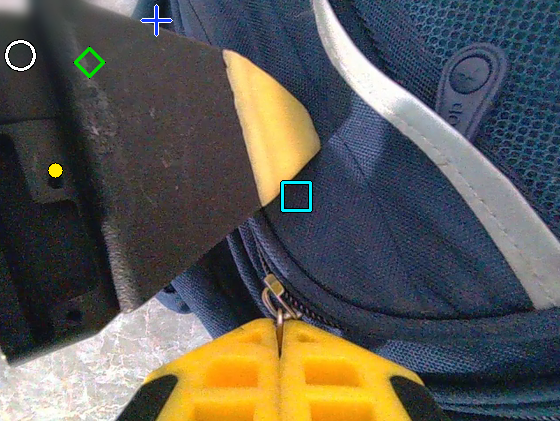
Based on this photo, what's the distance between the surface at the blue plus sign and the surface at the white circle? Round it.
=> About 0.11 m.
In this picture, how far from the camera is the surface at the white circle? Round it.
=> About 0.06 m.
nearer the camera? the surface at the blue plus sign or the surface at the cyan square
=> The surface at the cyan square.
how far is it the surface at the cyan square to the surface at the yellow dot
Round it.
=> About 0.06 m.
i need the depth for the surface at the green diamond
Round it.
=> About 0.06 m.
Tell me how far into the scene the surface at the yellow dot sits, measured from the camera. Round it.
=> About 0.06 m.
